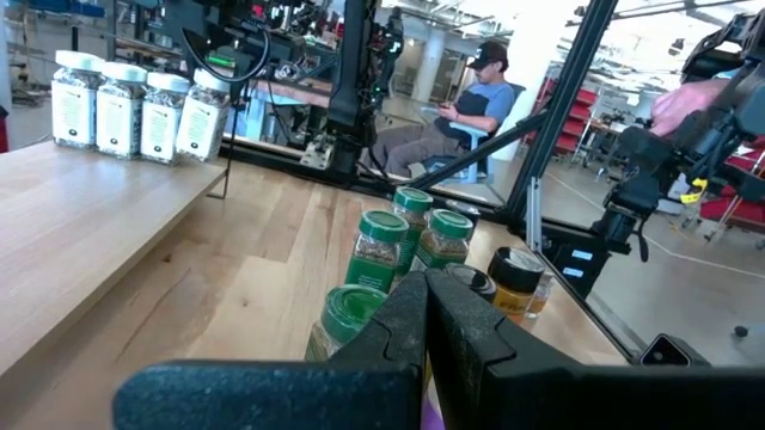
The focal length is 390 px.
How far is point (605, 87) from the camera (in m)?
4.17
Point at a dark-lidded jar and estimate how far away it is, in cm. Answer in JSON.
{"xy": [384, 227], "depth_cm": 34.5}
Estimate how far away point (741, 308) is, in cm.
313.4
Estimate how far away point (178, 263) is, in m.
0.39
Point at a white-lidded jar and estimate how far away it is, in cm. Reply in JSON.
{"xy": [121, 90], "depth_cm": 45.0}
